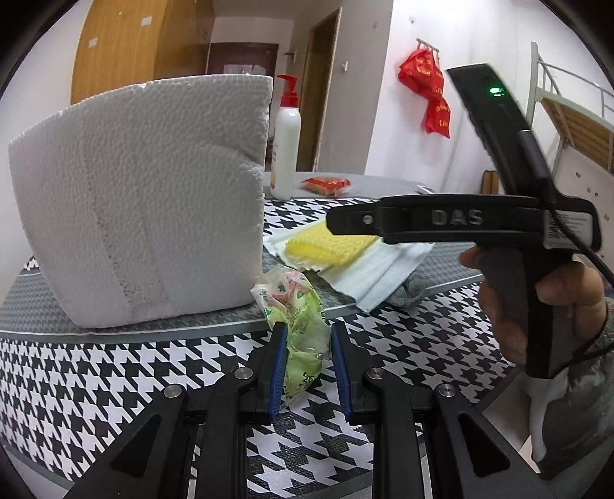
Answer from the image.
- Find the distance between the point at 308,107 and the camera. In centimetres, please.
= 227.0
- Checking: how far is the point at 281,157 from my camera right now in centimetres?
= 32.1
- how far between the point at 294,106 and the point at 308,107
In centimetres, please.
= 254.4
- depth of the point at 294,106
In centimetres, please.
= 29.2
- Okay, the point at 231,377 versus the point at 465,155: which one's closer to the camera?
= point at 231,377
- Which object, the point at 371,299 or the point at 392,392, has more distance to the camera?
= point at 371,299
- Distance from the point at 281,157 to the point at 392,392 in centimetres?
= 33.4
